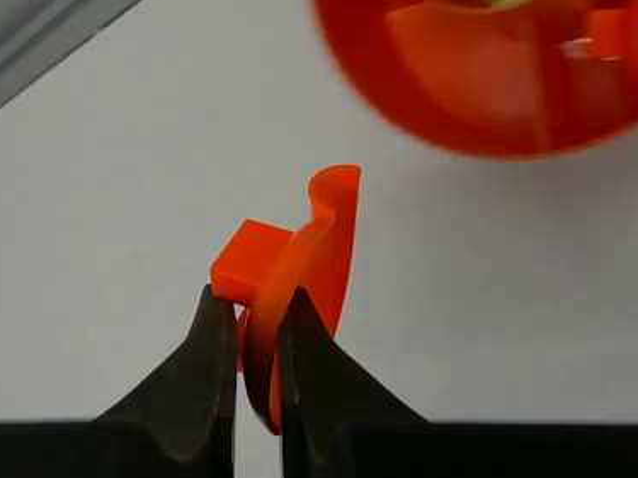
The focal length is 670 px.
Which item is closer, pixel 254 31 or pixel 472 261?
pixel 472 261

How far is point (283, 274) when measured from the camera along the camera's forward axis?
0.127m

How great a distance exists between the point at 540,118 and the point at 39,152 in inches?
14.71

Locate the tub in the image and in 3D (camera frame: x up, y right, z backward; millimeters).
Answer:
(397, 72), at (70, 32, -280)

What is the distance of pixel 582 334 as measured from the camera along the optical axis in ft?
1.010

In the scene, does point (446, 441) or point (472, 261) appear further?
point (472, 261)

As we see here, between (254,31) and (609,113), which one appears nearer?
(609,113)

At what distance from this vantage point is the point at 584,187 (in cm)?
29.8

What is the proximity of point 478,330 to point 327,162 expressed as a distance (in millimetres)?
114

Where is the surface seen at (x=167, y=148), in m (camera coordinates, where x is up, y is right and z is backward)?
(0.056, -0.095, -0.410)

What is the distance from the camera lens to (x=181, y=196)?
16.14 inches

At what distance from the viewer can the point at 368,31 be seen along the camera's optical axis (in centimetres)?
27.4

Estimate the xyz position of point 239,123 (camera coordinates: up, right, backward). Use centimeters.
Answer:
(6.7, -4.6, -38.0)

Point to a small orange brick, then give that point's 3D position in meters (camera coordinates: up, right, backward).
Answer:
(618, 29), at (0.069, 0.099, -0.224)

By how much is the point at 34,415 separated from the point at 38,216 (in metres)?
0.160

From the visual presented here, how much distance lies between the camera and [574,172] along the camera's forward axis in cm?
29.8

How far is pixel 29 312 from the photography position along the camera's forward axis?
0.501m

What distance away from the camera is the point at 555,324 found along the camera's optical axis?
1.027ft

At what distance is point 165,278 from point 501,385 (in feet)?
0.700
